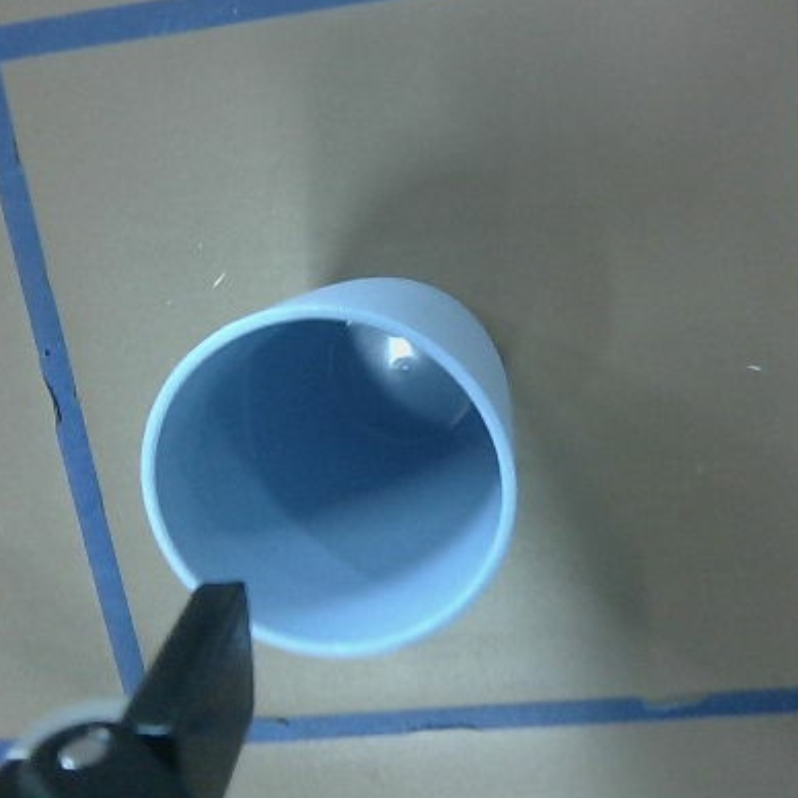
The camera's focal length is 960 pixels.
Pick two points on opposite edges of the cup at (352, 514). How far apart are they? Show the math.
Physical size ≈ 7.6 cm
Opposite edges: (275, 307), (401, 644)
Size in the image = √((401 - 275)² + (644 - 307)²) = 360 px
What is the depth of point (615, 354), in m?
0.292
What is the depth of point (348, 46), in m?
0.276
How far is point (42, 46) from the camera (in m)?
0.284
